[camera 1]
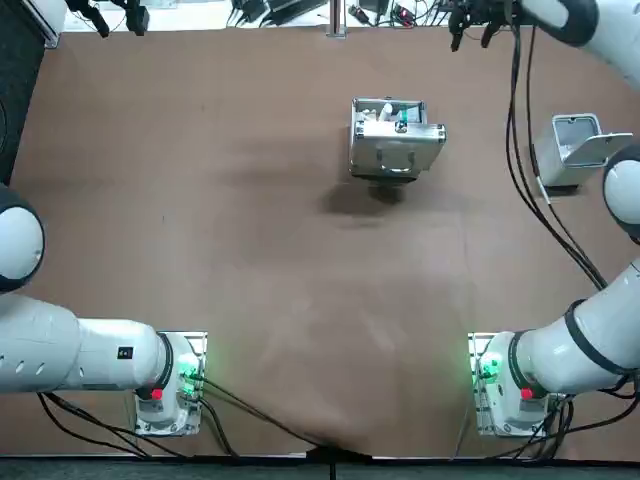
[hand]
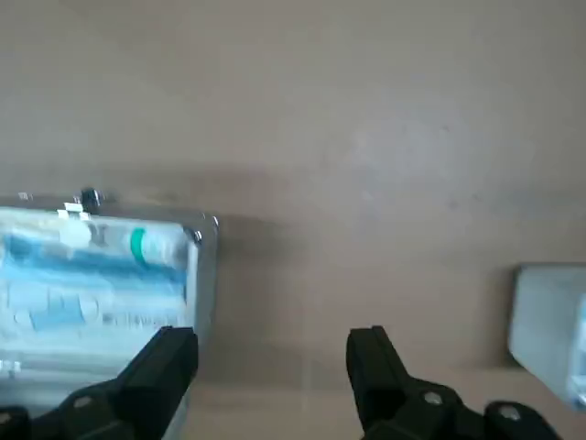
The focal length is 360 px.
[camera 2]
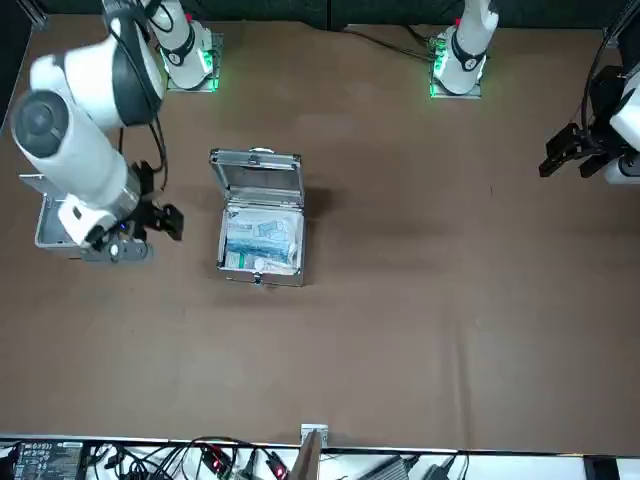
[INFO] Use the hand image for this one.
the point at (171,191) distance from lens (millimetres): 447
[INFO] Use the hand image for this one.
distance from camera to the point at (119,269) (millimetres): 358
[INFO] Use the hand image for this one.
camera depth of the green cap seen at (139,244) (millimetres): 350
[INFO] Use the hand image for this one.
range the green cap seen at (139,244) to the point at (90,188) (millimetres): 153
